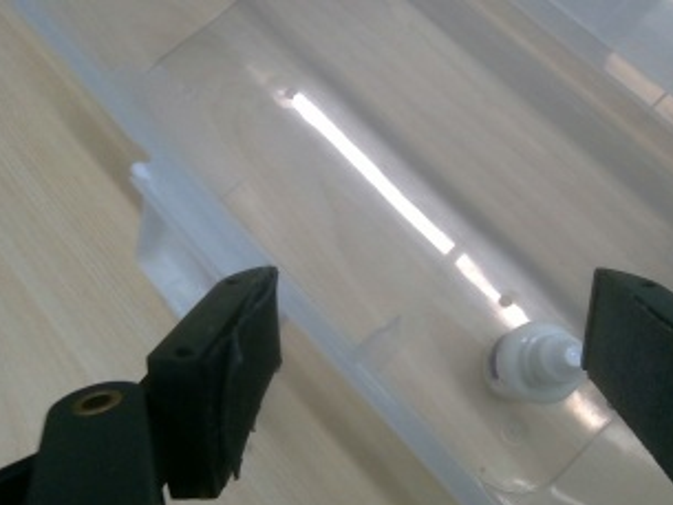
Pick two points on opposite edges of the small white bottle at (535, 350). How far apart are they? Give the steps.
Physical size ≈ 2.9 cm
Endpoints: (535, 323), (535, 400)
Size in pixels = 400 − 323 = 77 px
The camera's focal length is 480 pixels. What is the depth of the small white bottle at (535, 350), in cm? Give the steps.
Depth = focal length × physical size ÷ size in pixels = 480 × 2.9 ÷ 77 = 18.1 cm
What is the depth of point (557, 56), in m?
0.27
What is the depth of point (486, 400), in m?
0.23
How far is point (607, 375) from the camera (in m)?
0.10
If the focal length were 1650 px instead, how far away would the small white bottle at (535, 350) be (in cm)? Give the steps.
Depth = focal length × physical size ÷ size in pixels = 1650 × 2.9 ÷ 77 = 62.1 cm
